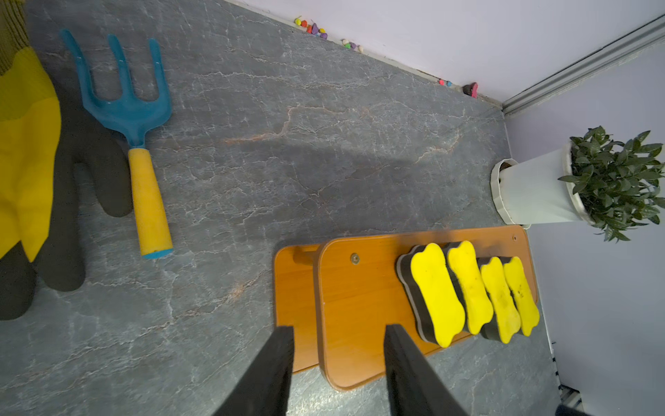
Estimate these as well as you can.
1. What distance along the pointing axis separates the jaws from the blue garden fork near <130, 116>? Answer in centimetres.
18.7 cm
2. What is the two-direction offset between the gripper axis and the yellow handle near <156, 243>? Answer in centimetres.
left by 16.6 cm, down by 3.9 cm
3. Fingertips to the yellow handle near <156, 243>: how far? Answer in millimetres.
207 mm
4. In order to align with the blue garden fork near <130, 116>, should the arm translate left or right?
left
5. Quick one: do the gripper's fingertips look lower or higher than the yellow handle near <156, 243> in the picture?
lower
